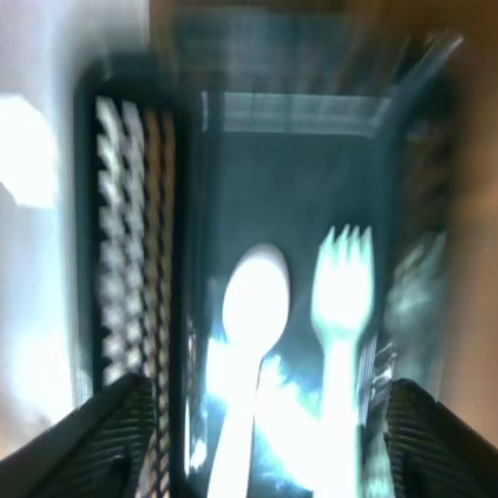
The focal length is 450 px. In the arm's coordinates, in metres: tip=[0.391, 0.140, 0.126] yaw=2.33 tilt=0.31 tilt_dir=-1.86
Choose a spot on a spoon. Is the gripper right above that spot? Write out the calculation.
Spoon: at (257, 292)
Spot straight below the gripper: (310, 273)
Gap right in the image ~ -0.027 m
Gap up in the image ~ -0.012 m
Image right, in the arm's axes = (cos(yaw), sin(yaw)) = (cos(2.33), sin(2.33)) = (-0.688, 0.725)
Image up, in the arm's axes = (-sin(yaw), cos(yaw)) = (-0.725, -0.688)
Move = gap right * image right + gap up * image up = -0.027 * (-0.688, 0.725) + (-0.012) * (-0.725, -0.688) = (0.027, -0.011) m
New position = tip + move = (0.391, 0.140) + (0.027, -0.011) = (0.418, 0.129) m
Distance to move = sqrt(0.027**2 + (-0.011)**2) = 0.029 m
Lined up (within 0.02 m)? 0.029 >= 0.02, so no
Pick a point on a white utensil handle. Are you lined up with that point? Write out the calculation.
White utensil handle: at (340, 429)
Spot straight below the gripper: (310, 273)
Gap right in the image ~ 0.019 m
Gap up in the image ~ -0.087 m
Image right, in the arm's axes = (cos(yaw), sin(yaw)) = (cos(2.33), sin(2.33)) = (-0.688, 0.725)
Image up, in the arm's axes = (-sin(yaw), cos(yaw)) = (-0.725, -0.688)
Move = gap right * image right + gap up * image up = 0.019 * (-0.688, 0.725) + (-0.087) * (-0.725, -0.688) = (0.050, 0.074) m
New position = tip + move = (0.391, 0.140) + (0.050, 0.074) = (0.441, 0.214) m
Distance to move = sqrt(0.050**2 + 0.074**2) = 0.089 m
Lined up (within 0.02 m)? 0.089 >= 0.02, so no
